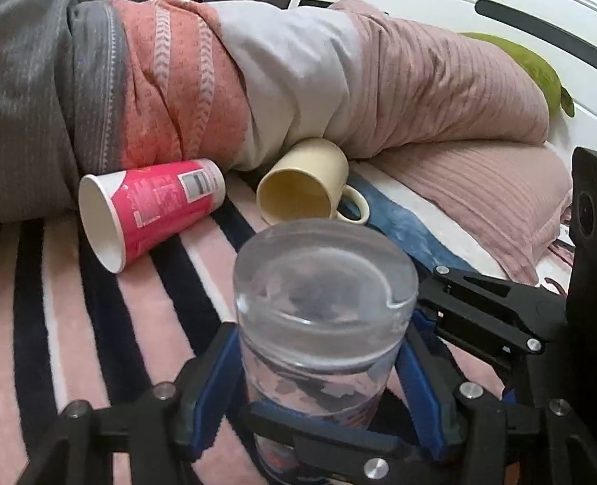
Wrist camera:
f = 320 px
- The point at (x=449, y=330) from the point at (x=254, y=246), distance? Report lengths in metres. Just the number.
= 0.094
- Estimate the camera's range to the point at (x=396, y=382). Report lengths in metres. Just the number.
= 0.208
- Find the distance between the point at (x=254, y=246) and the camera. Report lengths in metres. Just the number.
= 0.104
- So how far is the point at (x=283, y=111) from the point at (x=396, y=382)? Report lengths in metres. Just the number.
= 0.269
